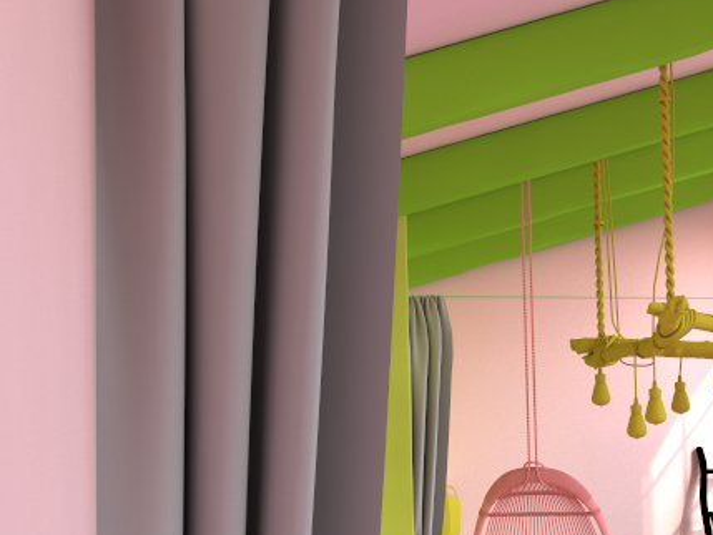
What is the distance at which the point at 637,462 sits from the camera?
38.9 feet

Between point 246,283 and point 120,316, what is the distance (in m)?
0.15

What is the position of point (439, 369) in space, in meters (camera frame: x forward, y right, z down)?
(9.88, 0.55, 0.68)

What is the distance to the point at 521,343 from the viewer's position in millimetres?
11913

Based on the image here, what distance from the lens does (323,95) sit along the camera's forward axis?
5.70ft

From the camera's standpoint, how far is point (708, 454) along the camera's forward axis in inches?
468

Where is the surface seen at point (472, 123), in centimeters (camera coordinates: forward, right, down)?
(738, 56, -69)

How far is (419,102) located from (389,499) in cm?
337

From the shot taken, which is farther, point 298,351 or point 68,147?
point 298,351

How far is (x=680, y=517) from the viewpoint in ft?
38.7

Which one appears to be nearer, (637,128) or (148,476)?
(148,476)

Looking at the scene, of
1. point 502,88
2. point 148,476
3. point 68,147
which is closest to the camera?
point 68,147

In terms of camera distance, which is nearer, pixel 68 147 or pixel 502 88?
pixel 68 147

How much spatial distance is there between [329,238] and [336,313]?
95 mm

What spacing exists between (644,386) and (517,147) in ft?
15.4

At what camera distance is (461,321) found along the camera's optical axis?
1190 centimetres

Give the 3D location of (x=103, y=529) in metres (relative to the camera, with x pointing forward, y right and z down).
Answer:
(1.64, -0.29, 0.30)

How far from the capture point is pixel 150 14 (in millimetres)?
1777

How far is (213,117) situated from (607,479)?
1046cm

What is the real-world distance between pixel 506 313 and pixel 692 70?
4.41 metres

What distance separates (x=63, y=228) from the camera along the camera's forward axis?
4.63 ft

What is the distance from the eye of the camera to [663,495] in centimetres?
1183

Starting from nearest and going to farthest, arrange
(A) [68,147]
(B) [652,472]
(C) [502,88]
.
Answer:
(A) [68,147] → (C) [502,88] → (B) [652,472]
